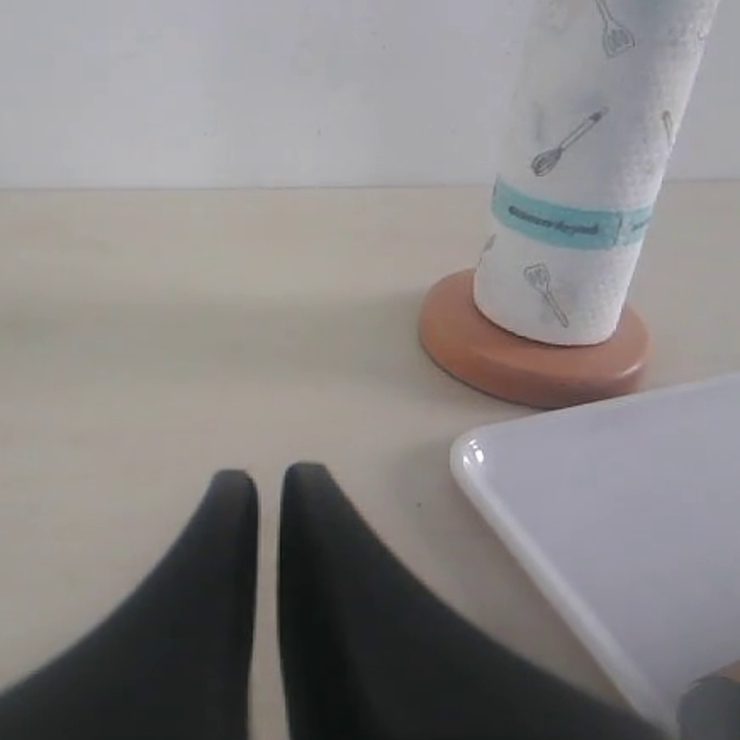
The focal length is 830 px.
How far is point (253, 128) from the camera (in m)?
0.65
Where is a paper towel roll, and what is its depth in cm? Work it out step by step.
Pixel: (616, 39)
Edges: (506, 130), (666, 164)
Apparent span = √((666 − 506)² + (164 − 130)²) = 164 px
Real span ≈ 7.4 cm
Depth = focal length × real span / apparent span = 830 × 7.4 / 164 = 37.5 cm
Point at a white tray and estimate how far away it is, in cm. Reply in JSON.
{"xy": [654, 511], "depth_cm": 37.7}
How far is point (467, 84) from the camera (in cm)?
65.0
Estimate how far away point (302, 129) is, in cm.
65.7
